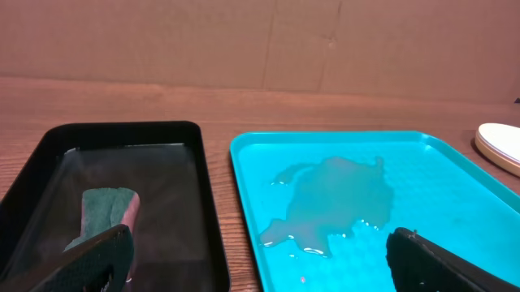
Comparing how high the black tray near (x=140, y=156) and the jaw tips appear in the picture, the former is higher.
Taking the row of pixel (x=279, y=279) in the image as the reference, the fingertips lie above it.
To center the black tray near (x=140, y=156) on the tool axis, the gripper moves 16.8 cm left and 10.1 cm down.
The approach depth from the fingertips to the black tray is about 25.1 cm.
